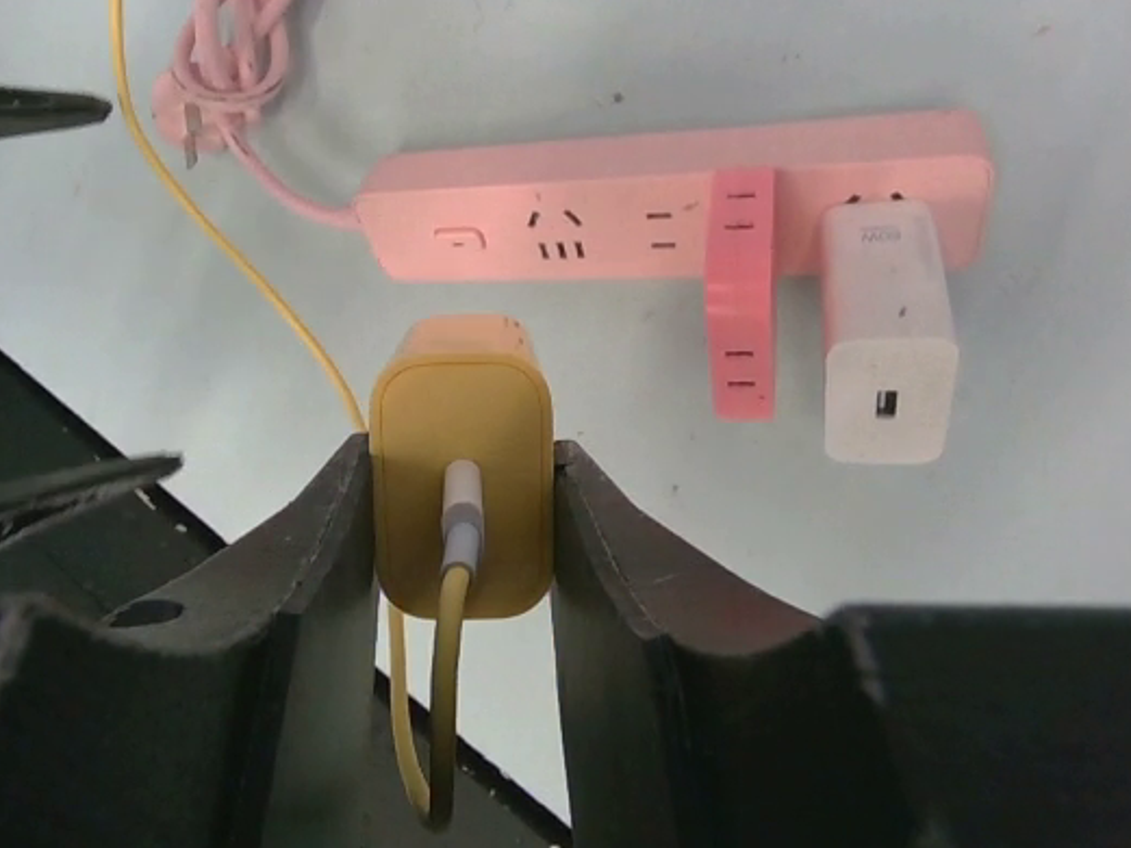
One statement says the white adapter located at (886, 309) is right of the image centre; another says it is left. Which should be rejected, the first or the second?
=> the second
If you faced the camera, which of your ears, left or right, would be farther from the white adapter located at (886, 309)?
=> right
